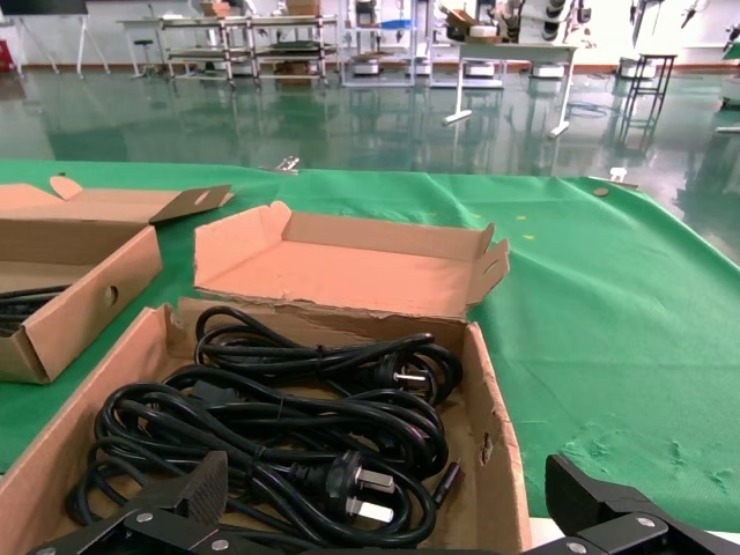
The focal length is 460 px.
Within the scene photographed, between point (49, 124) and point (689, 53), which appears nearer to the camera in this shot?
point (49, 124)

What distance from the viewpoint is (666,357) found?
361 millimetres

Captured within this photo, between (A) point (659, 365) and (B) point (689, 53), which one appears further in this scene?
(B) point (689, 53)

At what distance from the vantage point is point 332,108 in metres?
4.399

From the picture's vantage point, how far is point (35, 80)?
5.403 meters

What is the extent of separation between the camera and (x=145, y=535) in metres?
0.091

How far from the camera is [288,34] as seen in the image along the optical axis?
514.2 cm

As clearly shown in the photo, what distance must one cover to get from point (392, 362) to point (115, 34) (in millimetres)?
6742

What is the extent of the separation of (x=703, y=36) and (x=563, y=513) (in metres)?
6.252

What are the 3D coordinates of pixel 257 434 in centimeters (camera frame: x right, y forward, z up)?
(-7.3, 28.6, -9.7)

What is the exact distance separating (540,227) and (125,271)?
1.519ft

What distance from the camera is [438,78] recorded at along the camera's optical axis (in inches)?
198.74

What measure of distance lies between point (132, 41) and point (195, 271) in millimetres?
6336

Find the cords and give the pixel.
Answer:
(267, 429)

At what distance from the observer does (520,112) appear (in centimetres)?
412.5

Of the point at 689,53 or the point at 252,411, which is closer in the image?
the point at 252,411

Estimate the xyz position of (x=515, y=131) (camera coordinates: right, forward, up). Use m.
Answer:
(1.168, 3.696, 1.220)

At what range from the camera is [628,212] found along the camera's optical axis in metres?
0.593
